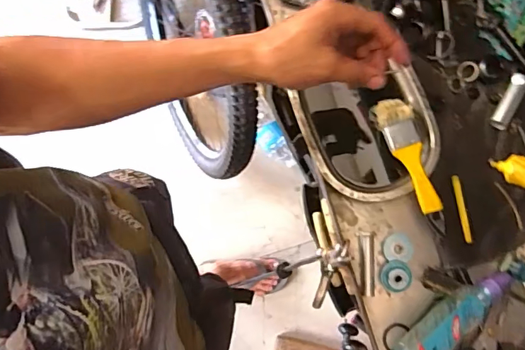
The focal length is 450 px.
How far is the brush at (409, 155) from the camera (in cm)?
53.5
